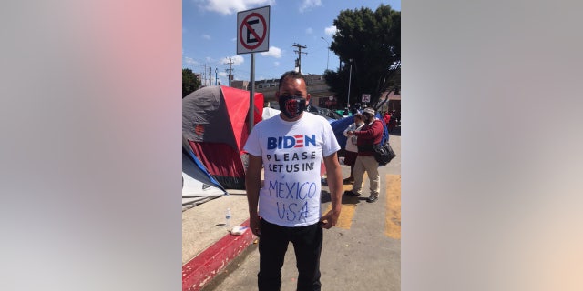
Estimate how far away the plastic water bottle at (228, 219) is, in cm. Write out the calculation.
Edge pixels: (227, 208), (228, 229)
True size ≈ 27.2 cm
Size in pixels = √((228 − 227)² + (229 − 208)²) = 21 px
Focal length ≈ 320 px
Depth = focal length × true size ÷ size in pixels = 320 × 27.2 ÷ 21 = 414.5 cm
